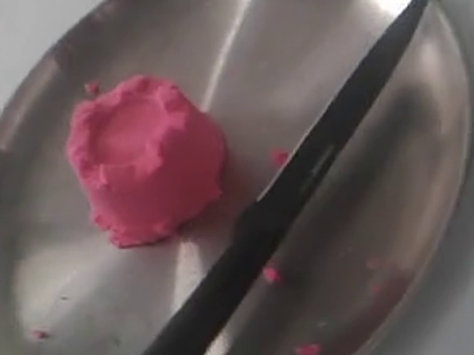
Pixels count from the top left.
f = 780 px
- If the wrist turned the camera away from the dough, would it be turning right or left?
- Right
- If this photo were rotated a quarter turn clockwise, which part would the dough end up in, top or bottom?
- Top
